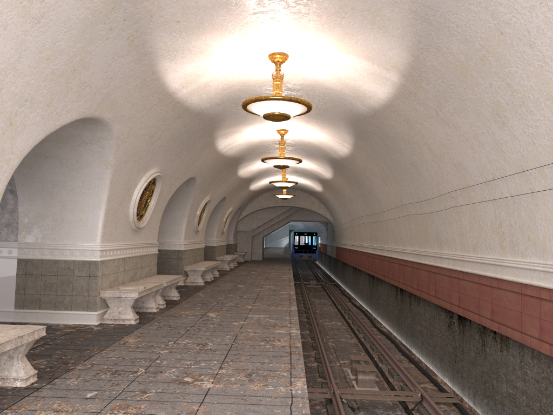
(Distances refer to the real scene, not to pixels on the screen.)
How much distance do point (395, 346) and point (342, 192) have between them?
746 cm

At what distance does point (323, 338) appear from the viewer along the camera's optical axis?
37.2 ft

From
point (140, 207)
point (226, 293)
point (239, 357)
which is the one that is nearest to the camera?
point (239, 357)

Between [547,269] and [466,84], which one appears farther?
[466,84]

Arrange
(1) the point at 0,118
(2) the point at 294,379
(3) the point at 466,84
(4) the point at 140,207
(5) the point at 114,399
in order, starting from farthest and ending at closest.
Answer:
(4) the point at 140,207 → (3) the point at 466,84 → (2) the point at 294,379 → (1) the point at 0,118 → (5) the point at 114,399

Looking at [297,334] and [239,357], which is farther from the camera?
[297,334]

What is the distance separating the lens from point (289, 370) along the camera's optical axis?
16.7 feet

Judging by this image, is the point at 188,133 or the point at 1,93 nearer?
the point at 1,93

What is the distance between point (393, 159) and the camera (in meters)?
9.37

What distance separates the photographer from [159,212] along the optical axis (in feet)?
34.4

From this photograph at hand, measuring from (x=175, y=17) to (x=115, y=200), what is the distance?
11.8ft

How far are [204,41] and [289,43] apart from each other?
3.80ft

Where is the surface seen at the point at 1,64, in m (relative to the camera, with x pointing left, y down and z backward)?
(2.30, -1.19, -4.01)

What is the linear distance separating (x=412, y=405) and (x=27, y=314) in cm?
601

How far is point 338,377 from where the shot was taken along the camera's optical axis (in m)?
8.44

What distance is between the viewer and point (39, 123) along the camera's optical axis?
495 centimetres

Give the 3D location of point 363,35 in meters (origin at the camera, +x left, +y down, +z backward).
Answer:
(-1.04, -2.05, -5.72)

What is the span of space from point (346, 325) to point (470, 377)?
7.05 m

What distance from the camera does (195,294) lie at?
11296mm

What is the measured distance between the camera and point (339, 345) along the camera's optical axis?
1147 centimetres

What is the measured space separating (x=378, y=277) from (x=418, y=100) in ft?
27.5

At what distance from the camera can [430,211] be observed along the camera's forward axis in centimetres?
863

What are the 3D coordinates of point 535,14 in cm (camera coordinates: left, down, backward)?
(-199, -148, -368)
